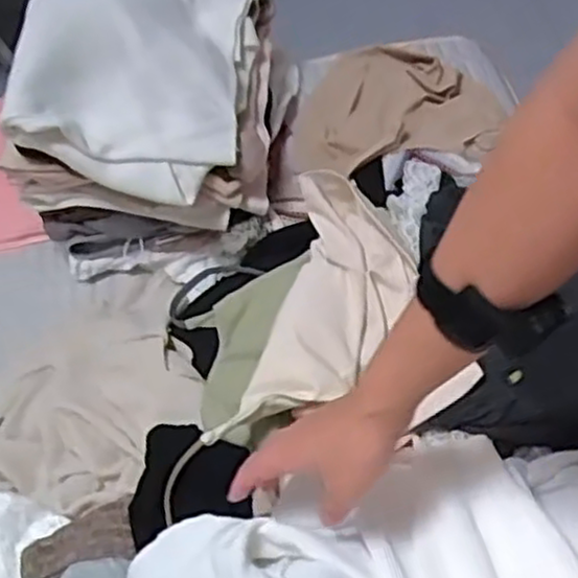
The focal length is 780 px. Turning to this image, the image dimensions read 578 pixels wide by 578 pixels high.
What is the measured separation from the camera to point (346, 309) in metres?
0.698

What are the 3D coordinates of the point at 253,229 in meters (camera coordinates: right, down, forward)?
(-0.040, -0.067, 0.871)

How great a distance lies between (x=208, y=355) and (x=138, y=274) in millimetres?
179

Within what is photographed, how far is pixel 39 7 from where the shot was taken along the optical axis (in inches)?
30.28

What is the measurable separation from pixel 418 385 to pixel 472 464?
202mm

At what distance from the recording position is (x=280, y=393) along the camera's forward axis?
0.679 m

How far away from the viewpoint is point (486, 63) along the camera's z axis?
44.84 inches

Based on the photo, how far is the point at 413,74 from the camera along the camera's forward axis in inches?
40.33

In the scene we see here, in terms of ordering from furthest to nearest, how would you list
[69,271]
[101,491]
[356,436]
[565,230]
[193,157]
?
1. [69,271]
2. [193,157]
3. [101,491]
4. [356,436]
5. [565,230]

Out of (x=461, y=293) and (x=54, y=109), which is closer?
(x=461, y=293)

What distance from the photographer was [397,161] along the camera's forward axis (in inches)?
37.50

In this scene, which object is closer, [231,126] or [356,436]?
[356,436]

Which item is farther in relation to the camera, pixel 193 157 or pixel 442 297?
pixel 193 157

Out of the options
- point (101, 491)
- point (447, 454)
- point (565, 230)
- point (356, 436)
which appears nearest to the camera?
point (565, 230)

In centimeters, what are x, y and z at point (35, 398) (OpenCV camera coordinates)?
(-25.7, 11.1, 78.7)

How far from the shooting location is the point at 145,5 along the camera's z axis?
2.778 ft

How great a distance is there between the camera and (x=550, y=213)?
1.236 ft

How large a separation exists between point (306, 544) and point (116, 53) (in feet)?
1.728

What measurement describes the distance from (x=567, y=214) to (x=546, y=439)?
1.209ft

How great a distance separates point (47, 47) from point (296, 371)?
404 mm

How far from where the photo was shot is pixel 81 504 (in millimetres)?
716

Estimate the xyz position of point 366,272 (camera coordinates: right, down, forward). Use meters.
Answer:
(0.071, -0.016, 0.710)

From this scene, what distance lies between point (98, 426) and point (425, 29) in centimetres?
158.8
